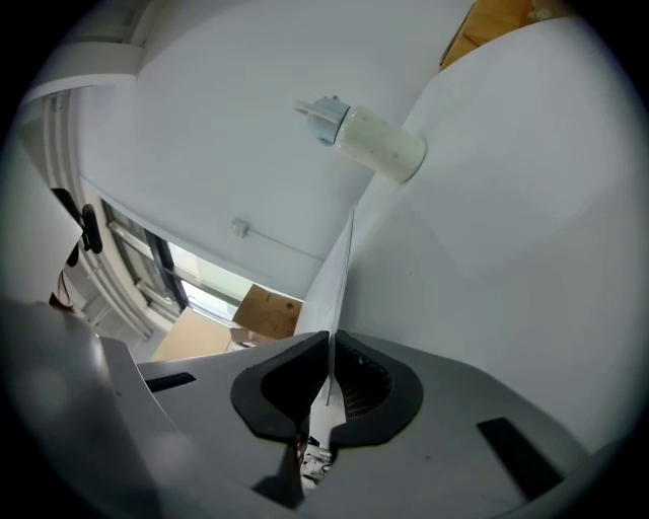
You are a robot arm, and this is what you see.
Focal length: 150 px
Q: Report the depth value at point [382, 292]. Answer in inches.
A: 7.5
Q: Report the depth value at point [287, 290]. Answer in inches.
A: 39.5
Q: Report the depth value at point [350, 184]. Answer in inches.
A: 23.4
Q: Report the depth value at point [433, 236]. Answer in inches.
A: 5.4
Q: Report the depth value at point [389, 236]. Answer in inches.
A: 8.9
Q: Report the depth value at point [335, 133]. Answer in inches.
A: 7.4
